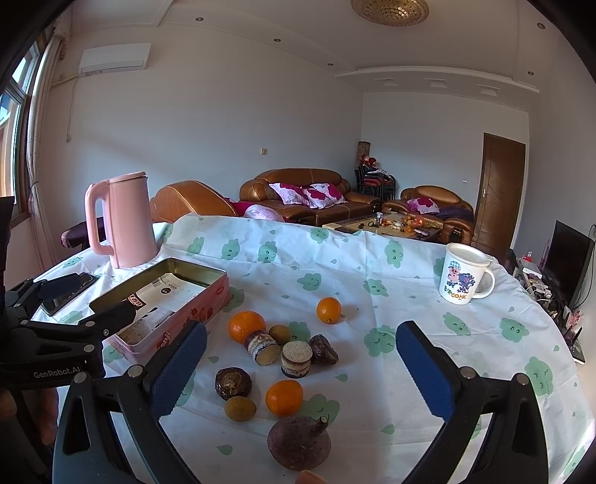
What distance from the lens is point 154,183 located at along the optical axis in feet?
6.563

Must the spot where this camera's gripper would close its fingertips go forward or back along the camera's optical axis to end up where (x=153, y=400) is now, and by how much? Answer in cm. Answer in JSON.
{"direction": "back", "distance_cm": 7.7}

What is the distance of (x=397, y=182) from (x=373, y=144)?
96.7 centimetres

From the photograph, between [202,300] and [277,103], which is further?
[277,103]

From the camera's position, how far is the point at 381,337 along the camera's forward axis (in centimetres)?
28.4

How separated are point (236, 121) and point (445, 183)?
3631 mm

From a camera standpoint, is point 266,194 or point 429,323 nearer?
point 429,323

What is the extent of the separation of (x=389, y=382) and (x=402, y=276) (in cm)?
28.5

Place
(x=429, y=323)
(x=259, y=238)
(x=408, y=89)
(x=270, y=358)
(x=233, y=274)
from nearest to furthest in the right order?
(x=270, y=358)
(x=429, y=323)
(x=233, y=274)
(x=259, y=238)
(x=408, y=89)

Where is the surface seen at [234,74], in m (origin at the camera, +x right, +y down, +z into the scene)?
(-0.843, -2.329, 2.142)

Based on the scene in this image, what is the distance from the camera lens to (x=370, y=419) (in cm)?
17.5

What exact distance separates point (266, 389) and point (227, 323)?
12.3 cm

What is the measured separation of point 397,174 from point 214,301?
4570 mm

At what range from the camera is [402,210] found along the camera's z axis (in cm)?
325.1

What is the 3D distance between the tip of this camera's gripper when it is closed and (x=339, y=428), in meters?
0.135

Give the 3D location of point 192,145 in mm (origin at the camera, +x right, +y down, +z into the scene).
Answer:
(-1230, -1266, 2173)

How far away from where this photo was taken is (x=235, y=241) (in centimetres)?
53.3

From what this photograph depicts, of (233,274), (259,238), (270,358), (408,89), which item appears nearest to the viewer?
(270,358)

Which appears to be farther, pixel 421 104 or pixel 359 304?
pixel 421 104

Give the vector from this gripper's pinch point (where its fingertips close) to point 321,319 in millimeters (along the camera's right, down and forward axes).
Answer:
(28, 55, 191)

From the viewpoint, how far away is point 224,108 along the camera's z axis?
7.413 ft

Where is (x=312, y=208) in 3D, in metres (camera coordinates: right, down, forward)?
(0.143, -0.582, 2.721)

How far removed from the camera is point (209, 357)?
0.790ft

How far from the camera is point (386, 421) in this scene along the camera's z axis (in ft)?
0.560

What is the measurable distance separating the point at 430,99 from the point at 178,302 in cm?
496.4

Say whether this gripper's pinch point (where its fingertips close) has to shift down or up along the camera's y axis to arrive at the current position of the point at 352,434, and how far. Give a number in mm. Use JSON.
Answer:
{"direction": "down", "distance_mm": 128}

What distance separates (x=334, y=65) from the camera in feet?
9.408
